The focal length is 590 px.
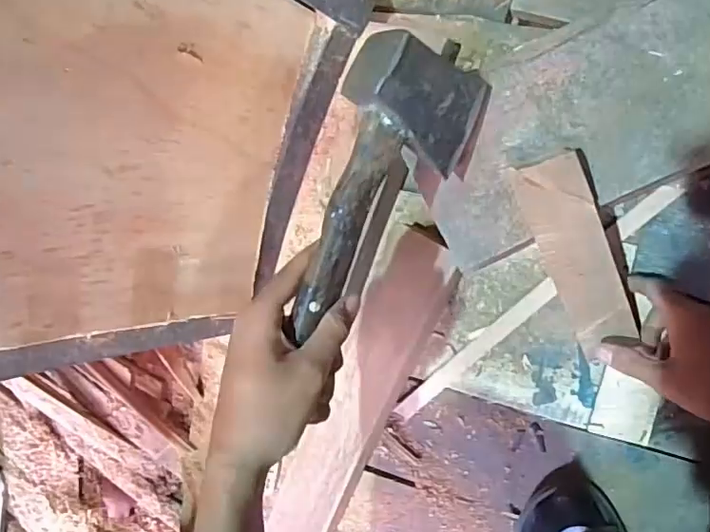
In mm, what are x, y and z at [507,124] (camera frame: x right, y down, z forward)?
(110, -110, 432)

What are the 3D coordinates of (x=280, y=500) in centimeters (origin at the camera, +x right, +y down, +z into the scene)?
(-9.0, 24.2, 59.1)

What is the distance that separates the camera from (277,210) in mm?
556

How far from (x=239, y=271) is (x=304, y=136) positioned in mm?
135

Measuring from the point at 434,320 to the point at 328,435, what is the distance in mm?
156

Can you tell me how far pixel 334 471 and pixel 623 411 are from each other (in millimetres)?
288

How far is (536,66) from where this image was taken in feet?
1.38

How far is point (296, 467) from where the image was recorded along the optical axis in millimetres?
584

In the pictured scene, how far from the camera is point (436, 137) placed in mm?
392

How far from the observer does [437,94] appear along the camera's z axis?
38.0 centimetres

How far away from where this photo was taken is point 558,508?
46.1 cm

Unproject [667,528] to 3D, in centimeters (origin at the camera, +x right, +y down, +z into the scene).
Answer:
(27.8, 23.9, 43.8)

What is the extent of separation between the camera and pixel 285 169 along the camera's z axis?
0.55 meters

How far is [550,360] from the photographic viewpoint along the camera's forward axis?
49.2 centimetres

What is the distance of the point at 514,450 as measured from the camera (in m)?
0.52
